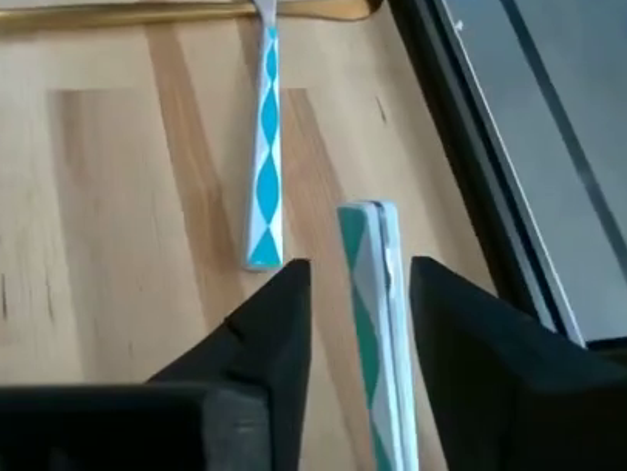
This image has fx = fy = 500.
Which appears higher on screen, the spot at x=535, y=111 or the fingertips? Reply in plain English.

The spot at x=535, y=111 is higher in the photo.

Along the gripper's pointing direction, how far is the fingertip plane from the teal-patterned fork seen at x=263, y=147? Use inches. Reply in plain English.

To be level with the teal-patterned fork seen at x=263, y=147, the gripper must still advance 4.6 in.

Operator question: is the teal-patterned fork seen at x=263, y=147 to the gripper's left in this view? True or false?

true

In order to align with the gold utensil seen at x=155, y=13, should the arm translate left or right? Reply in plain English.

To reach the gold utensil seen at x=155, y=13, the hand has to go left.

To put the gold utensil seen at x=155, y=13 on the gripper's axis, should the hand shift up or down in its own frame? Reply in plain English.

In the gripper's frame, the vertical direction toward the gold utensil seen at x=155, y=13 is up.

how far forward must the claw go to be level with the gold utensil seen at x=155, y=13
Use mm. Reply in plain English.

Counting only the direction the gripper points, the gold utensil seen at x=155, y=13 is ahead of the jaw tips by 146 mm.

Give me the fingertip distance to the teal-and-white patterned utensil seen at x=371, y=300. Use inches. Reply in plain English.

Measured at the fingertips, my distance to the teal-and-white patterned utensil seen at x=371, y=300 is 0.2 in.

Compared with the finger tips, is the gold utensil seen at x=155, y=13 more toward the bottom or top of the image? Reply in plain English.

The gold utensil seen at x=155, y=13 is nearer the top of the image than the finger tips.

